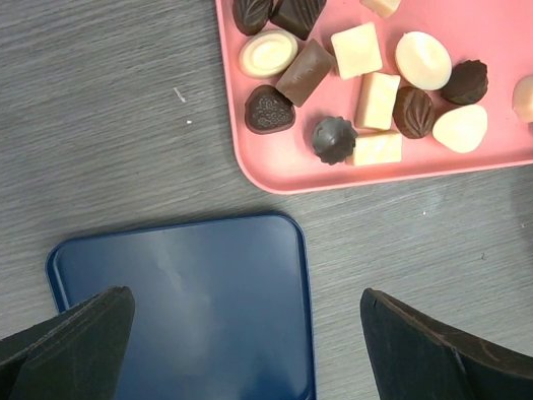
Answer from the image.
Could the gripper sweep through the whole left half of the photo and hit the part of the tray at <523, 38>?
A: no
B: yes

A

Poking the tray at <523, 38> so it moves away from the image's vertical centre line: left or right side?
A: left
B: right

A

